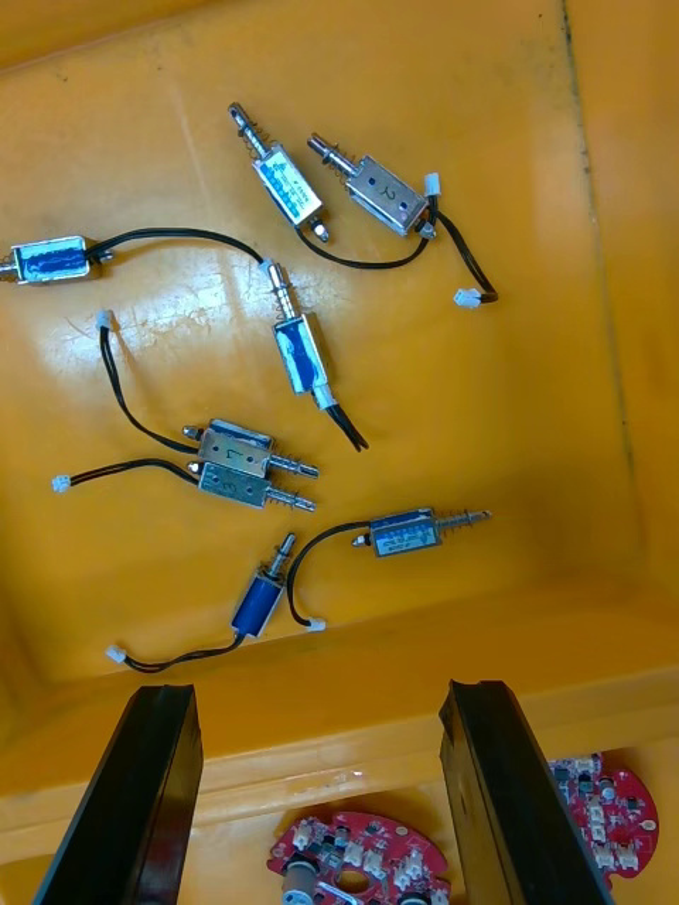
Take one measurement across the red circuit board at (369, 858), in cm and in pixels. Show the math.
True size ≈ 8.9 cm
Edges: (272, 858), (443, 858)
Size in pixels = 443 − 272 = 171 px
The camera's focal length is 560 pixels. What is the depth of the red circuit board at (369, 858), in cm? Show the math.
Distance = focal length × true size ÷ size in pixels = 560 × 8.9 ÷ 171 = 29.1 cm
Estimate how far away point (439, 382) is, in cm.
23.9
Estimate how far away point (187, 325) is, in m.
0.236
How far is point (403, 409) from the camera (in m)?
0.242
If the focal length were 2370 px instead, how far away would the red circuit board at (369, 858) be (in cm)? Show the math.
Distance = focal length × true size ÷ size in pixels = 2370 × 8.9 ÷ 171 = 123.4 cm
